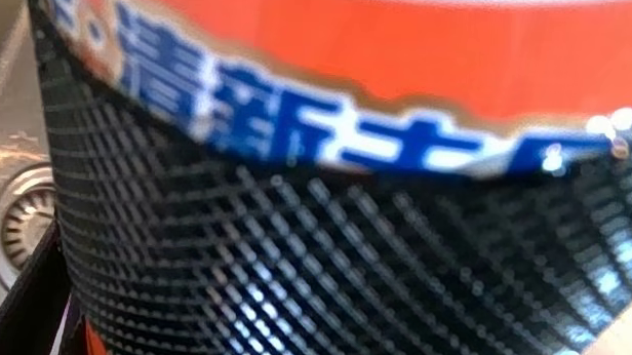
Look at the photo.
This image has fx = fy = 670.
How far does the camera sit from the point at (15,149)? [cm] Round it. Write numbers in words.
Forty-nine centimetres.

I'd like the distance from the camera to the point at (8,185). [cm] Round it. Write numbers in words.
Forty-nine centimetres.

Need to know the nearer one: the point at (30,324) or the point at (2,140).
The point at (30,324).

How far is the point at (8,185) from the point at (17,31)? [cm] Round it. Write numbers in words.
Twelve centimetres.

Say the depth of the point at (17,31). [cm] Round it. Write numbers in words.
Forty-eight centimetres.

